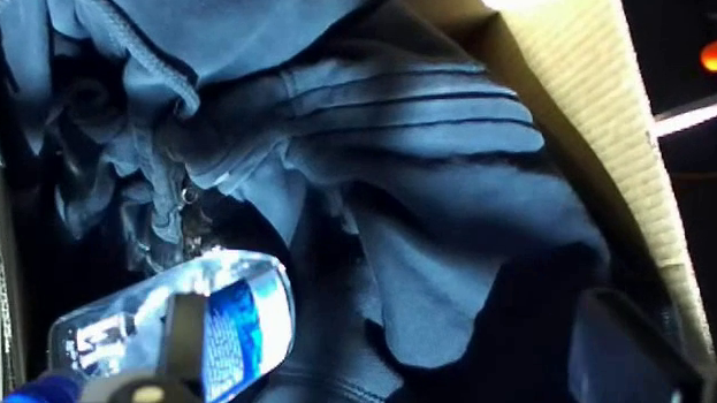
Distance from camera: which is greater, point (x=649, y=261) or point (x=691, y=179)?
Point (x=691, y=179) is the more distant one.
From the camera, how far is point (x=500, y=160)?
Its depth is about 436 millimeters.
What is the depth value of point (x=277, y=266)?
Its depth is about 443 millimeters.
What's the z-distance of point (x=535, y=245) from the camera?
Maybe 438 millimeters.
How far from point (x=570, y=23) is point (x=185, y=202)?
232 millimeters
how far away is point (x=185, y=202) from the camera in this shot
About 437 millimeters from the camera.
